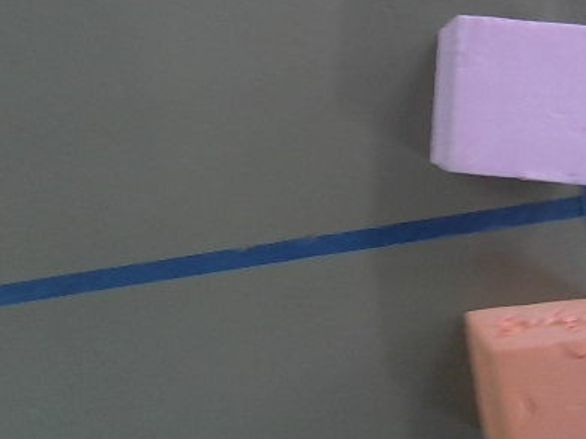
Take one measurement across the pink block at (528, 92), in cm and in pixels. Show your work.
Physical size ≈ 5.8 cm
Edge pixels: (521, 177), (534, 23)
Apparent size = sqrt((534 - 521)^2 + (177 - 23)^2) = 155 px
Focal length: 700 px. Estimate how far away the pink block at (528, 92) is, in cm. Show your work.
Depth = focal length * physical size / apparent size = 700 * 5.8 / 155 = 26.2 cm
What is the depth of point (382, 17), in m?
0.320
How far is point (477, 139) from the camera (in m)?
0.262
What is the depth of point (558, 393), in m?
0.251
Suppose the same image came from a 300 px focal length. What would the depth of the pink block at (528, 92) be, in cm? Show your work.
Depth = focal length * physical size / apparent size = 300 * 5.8 / 155 = 11.2 cm
